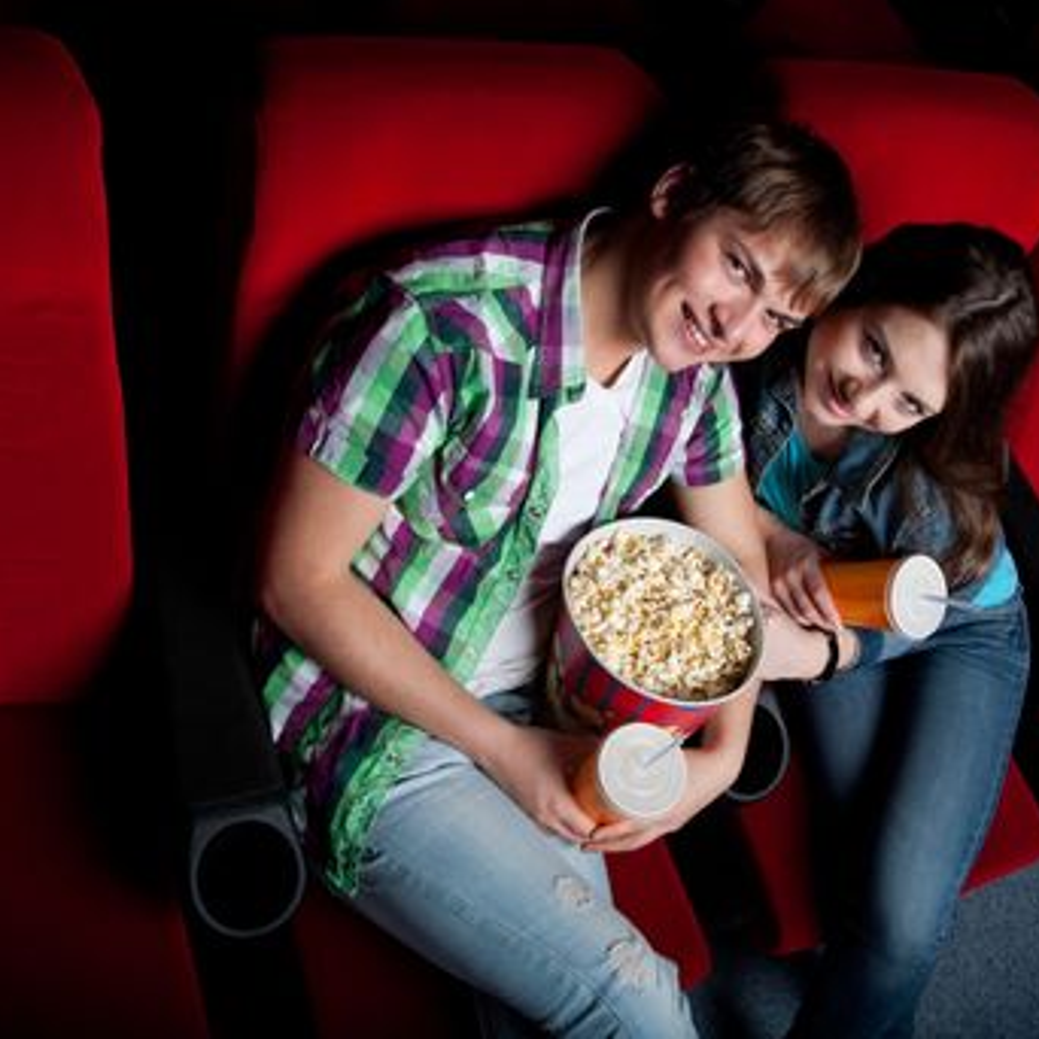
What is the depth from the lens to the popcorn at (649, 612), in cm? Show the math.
Edge pixels: (565, 612), (757, 612)
Real size across the view ≈ 14.6 cm
Size in pixels = 757 − 565 = 192 px
Focal length ≈ 1370 px
Distance from the camera = focal length × real size / size in pixels = 1370 × 14.6 / 192 = 104.2 cm
